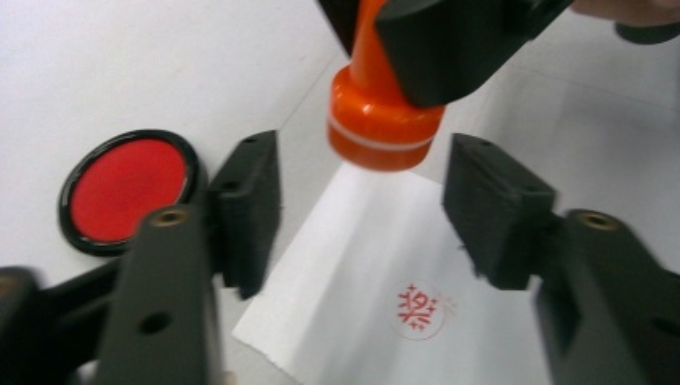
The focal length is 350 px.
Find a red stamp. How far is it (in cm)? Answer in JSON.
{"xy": [419, 308], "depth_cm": 13.9}
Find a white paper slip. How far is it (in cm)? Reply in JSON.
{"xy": [374, 312], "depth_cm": 14.0}
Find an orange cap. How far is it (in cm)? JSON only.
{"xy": [380, 130], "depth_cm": 7.5}
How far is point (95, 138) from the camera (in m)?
0.198
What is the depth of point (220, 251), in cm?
7.4
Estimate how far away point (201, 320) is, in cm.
4.9
